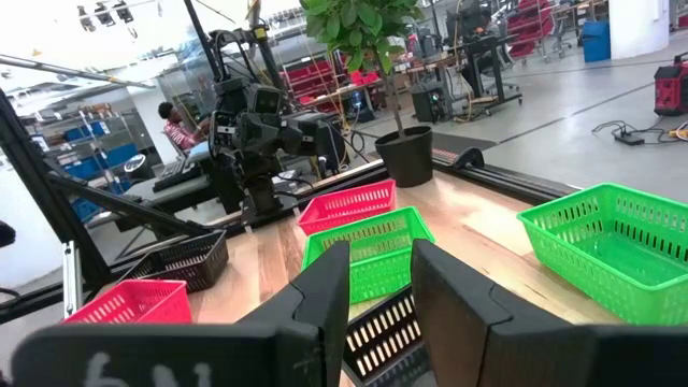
TCP advance needed to reach the green basket at x=607, y=235:
23.5 cm.
the green basket at x=607, y=235 lateral displacement relative to the gripper:
Right 26.8 cm.
